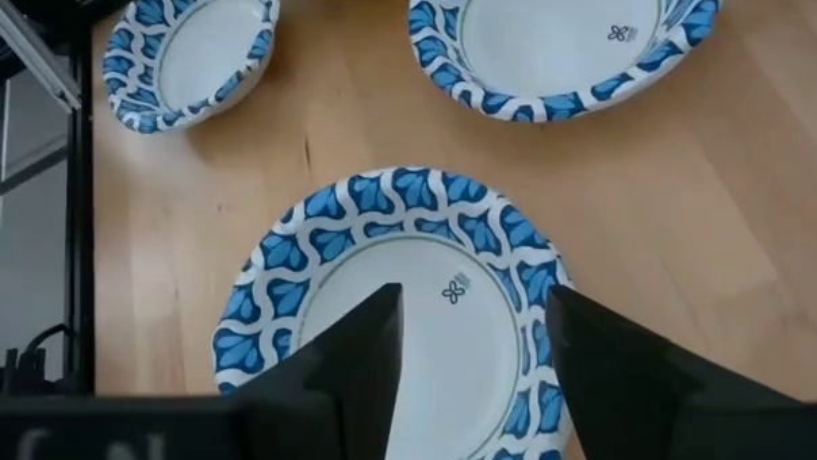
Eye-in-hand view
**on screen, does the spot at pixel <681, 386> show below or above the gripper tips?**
below

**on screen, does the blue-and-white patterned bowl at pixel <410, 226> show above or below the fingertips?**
above

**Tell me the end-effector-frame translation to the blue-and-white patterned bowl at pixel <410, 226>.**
left by 2.5 cm, down by 2.9 cm, forward by 14.2 cm

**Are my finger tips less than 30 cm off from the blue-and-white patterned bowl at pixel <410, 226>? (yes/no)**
yes

